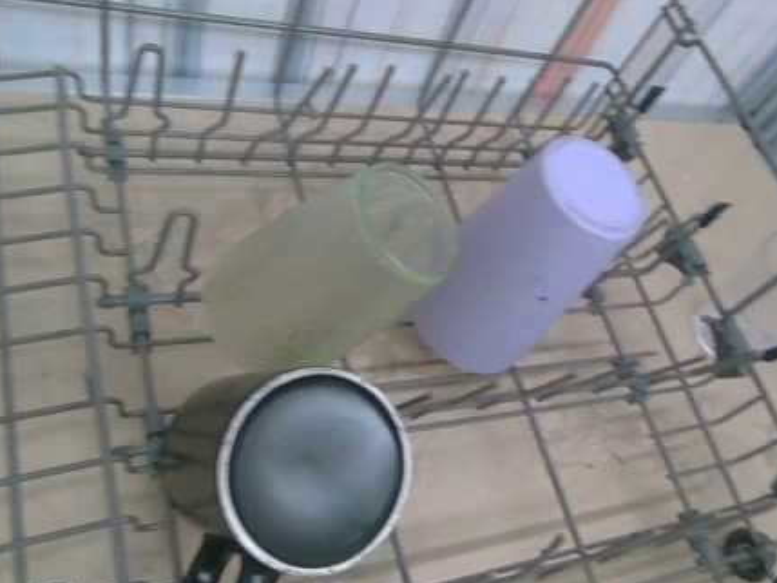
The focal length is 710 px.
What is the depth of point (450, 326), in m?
0.402
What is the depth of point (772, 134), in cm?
80.6
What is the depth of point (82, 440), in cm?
36.2
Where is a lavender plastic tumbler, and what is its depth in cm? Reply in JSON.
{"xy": [546, 236], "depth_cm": 33.7}
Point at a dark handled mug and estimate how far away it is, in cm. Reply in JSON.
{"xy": [287, 464], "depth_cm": 26.6}
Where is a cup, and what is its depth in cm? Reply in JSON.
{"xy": [328, 274], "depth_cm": 30.4}
